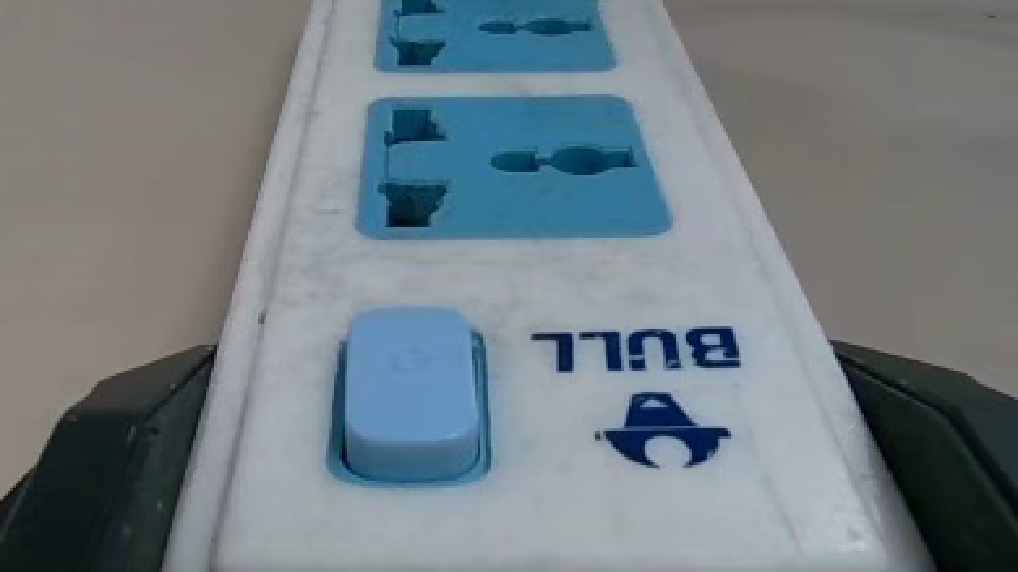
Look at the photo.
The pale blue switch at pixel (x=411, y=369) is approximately 1.0 cm in width.
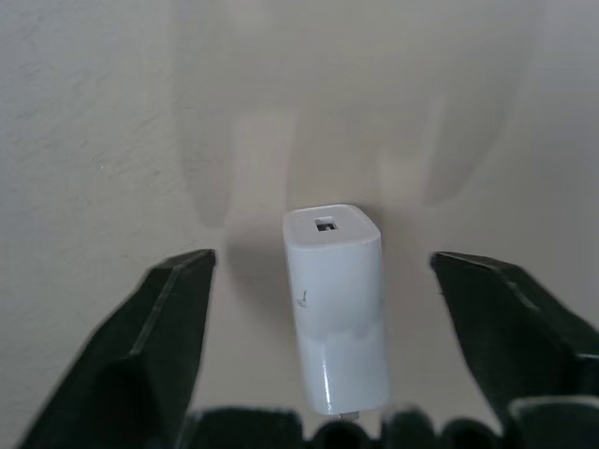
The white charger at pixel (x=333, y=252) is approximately 2.4 cm in width.
